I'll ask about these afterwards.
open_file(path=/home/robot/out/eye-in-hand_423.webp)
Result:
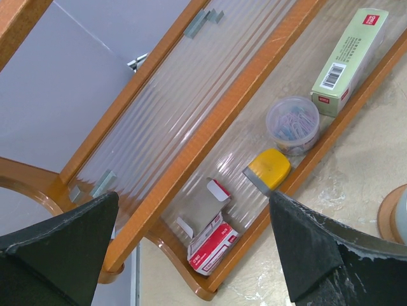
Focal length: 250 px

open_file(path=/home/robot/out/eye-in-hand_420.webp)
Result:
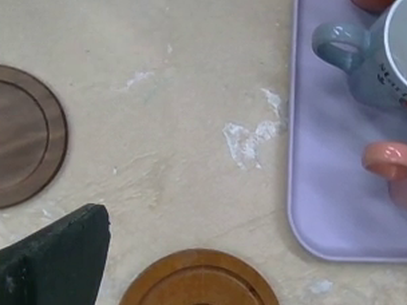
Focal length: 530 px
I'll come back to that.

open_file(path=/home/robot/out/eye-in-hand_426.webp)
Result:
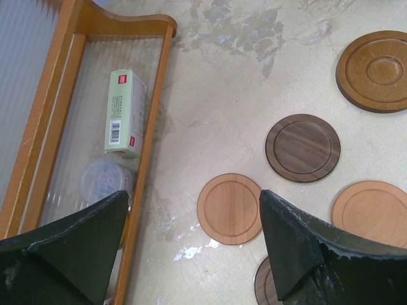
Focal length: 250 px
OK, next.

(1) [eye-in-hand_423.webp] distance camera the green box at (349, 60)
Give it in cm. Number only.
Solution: 27.3
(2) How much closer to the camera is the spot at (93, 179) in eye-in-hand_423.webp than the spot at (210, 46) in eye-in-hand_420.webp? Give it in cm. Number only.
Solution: 10.4
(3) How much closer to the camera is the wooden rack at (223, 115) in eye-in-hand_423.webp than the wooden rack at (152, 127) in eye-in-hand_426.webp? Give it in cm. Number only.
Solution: 14.4
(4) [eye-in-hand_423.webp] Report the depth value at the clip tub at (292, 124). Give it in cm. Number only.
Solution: 29.0
